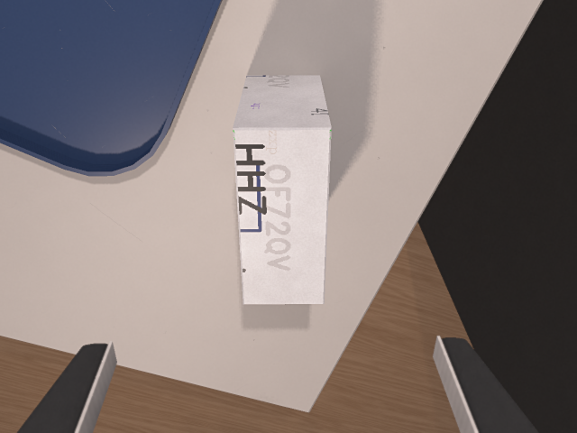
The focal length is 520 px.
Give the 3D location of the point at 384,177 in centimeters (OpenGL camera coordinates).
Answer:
(6.1, 2.5, -32.7)

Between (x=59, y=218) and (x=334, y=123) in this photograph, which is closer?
(x=334, y=123)

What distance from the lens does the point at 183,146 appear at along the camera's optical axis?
1.038ft

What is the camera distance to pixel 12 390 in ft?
4.756

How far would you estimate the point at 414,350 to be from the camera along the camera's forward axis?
1.380m

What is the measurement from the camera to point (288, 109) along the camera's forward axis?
0.240 meters

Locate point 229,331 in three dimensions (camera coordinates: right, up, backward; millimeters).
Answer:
(-45, -87, -390)

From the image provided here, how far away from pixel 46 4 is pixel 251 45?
4.31 inches

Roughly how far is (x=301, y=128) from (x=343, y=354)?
124.4 cm

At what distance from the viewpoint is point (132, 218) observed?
0.341m

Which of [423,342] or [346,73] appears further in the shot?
[423,342]

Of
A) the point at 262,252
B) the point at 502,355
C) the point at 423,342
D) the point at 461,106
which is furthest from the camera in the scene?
the point at 423,342

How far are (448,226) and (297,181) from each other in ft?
1.961

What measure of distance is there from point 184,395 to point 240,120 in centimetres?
138.0

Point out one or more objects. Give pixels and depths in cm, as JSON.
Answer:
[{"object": "box", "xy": [282, 188], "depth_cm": 23.2}]

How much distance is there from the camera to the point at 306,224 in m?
0.241

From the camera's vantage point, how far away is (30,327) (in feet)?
1.272

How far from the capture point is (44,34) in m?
0.281
